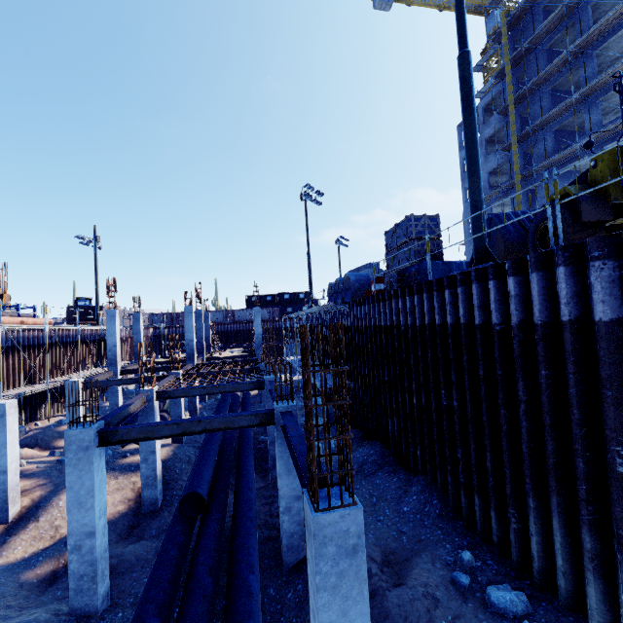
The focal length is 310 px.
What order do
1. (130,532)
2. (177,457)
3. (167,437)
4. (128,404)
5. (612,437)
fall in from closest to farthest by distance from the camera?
(612,437), (167,437), (128,404), (130,532), (177,457)

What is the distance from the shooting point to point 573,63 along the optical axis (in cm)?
2708

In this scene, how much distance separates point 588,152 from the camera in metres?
26.3

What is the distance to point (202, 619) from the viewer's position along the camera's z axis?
546 centimetres

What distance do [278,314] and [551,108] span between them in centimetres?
4352

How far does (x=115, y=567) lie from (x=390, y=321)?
11.6 m

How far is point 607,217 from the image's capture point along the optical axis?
7680mm

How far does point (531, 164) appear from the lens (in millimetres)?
34094

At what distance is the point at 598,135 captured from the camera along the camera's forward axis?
24.5 metres

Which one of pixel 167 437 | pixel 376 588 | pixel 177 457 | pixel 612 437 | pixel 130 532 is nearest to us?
pixel 612 437

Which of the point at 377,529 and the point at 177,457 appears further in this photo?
the point at 177,457

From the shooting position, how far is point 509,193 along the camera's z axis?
3422cm

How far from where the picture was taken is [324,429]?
369 centimetres

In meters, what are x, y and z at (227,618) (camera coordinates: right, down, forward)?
(-1.49, 5.42, 5.50)

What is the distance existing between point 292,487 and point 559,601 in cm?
570

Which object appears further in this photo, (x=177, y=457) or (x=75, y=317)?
(x=75, y=317)

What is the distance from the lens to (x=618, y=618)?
183 inches

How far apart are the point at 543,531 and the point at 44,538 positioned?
15.0 m

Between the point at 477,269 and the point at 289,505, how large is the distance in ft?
25.1

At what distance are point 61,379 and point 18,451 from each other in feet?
45.6

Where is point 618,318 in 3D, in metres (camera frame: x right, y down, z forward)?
(4.36, 0.10, 4.42)

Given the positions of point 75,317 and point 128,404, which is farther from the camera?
point 75,317

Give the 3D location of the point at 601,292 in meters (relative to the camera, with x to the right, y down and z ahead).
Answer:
(4.21, -0.28, 4.53)
